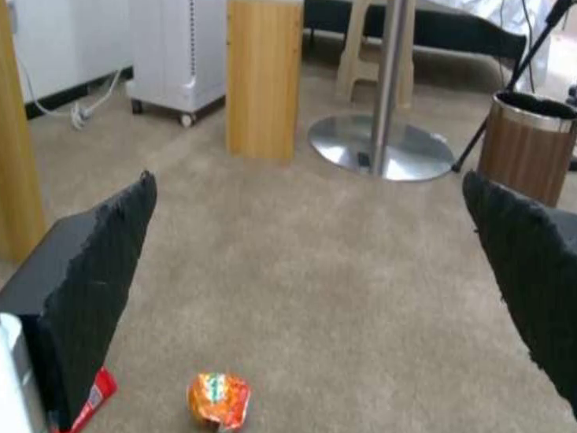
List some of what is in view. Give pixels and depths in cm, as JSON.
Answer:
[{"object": "orange wrapper", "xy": [219, 400], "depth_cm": 57.8}]

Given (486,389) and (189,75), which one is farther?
(189,75)

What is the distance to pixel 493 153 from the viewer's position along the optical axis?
3.560 ft

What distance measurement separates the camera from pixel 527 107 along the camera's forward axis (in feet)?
3.787

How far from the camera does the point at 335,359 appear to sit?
0.698 meters

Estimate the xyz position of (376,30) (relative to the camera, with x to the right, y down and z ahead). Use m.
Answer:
(0.465, -0.741, 1.981)

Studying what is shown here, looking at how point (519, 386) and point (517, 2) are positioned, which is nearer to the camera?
point (519, 386)

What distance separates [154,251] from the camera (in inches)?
35.56

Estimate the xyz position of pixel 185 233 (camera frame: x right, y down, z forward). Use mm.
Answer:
(-262, 31, 967)

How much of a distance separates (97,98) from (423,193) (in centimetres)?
145.5

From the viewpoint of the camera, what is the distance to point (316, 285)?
84.9 centimetres

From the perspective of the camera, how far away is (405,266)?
3.014 feet

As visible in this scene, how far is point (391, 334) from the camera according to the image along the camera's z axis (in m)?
0.753

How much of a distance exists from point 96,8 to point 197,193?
1080 millimetres

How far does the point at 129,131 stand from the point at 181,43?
12.81 inches

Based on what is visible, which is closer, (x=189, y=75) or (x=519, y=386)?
(x=519, y=386)

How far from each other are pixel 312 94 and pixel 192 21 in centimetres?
76.4

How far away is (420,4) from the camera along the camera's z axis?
2.127 m
